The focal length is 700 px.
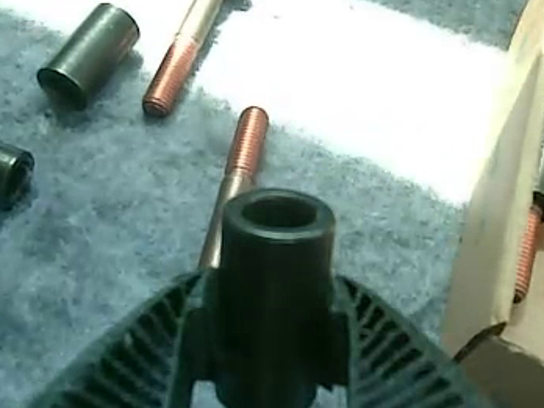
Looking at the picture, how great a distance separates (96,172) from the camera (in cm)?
21.5

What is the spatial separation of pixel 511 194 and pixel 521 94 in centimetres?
4.5

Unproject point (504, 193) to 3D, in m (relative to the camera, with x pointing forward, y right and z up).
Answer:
(0.176, 0.059, 0.003)

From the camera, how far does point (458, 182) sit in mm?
226

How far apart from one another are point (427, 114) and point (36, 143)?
127 mm

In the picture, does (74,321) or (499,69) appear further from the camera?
(499,69)

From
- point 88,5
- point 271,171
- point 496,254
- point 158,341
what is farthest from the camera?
point 88,5

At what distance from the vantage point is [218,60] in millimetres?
242

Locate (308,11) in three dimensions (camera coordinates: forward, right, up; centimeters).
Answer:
(25.8, 1.4, 7.1)

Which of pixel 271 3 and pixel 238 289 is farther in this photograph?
pixel 271 3

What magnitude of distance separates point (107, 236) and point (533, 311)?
0.125 metres

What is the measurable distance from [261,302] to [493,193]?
101 millimetres

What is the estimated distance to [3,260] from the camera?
198 mm

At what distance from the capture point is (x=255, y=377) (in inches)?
4.56

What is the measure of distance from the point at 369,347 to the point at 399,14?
186 mm

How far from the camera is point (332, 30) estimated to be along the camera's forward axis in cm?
25.4

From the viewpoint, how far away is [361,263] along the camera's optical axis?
20.7cm

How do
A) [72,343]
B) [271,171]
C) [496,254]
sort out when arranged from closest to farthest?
[496,254], [72,343], [271,171]

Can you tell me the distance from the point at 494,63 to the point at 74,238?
0.159 m

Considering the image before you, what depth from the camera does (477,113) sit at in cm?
24.1

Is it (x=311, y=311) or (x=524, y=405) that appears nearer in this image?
(x=311, y=311)

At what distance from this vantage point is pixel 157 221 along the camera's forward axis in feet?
0.684

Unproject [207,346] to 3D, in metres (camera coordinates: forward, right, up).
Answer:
(0.117, -0.010, -0.023)
